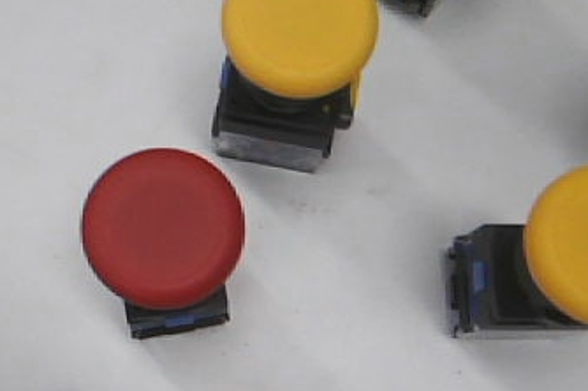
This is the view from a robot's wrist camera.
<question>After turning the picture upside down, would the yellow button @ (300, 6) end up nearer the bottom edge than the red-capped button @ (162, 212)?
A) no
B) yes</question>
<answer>B</answer>
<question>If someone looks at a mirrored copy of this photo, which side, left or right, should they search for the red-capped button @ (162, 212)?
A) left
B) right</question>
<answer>B</answer>
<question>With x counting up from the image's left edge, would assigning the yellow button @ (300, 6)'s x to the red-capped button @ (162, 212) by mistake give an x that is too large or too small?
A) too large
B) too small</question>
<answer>A</answer>
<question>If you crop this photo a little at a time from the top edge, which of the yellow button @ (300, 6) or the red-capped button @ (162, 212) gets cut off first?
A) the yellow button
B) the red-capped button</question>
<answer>A</answer>
